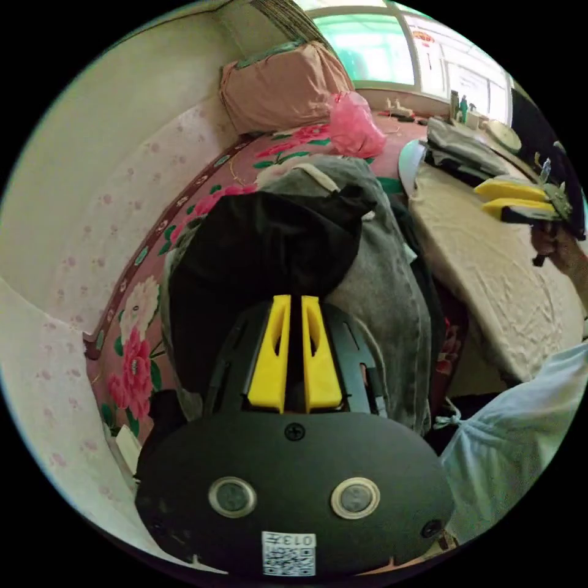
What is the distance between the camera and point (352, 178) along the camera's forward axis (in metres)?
0.245
